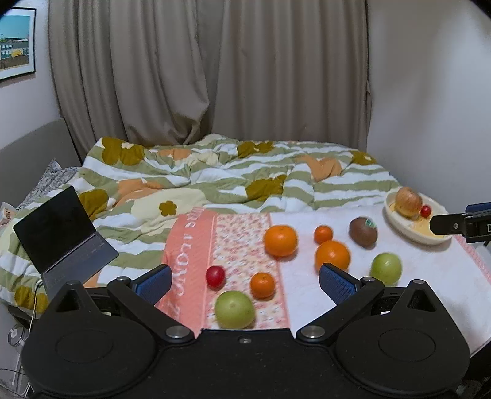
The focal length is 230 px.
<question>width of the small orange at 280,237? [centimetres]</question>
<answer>5.6 cm</answer>
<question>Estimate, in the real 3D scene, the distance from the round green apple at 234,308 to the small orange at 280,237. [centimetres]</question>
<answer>14.6 cm</answer>
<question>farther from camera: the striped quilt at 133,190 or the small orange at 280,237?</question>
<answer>The striped quilt</answer>
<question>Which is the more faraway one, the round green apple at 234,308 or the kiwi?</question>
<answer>The kiwi</answer>
